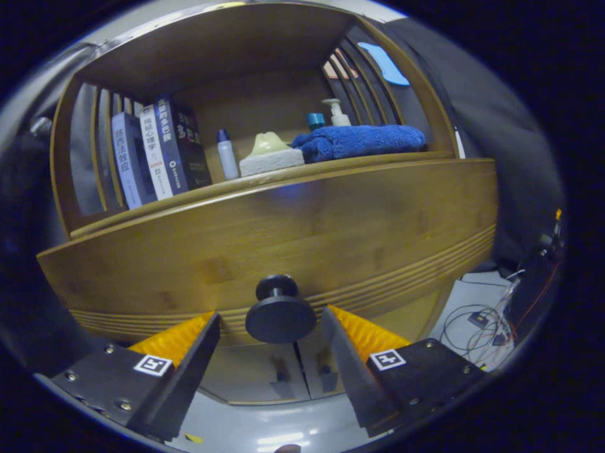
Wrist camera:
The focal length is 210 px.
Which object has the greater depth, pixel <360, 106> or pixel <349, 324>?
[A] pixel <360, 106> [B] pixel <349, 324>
A
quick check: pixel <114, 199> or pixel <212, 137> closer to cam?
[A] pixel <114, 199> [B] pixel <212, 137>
A
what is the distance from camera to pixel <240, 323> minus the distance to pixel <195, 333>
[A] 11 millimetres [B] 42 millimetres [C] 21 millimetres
B
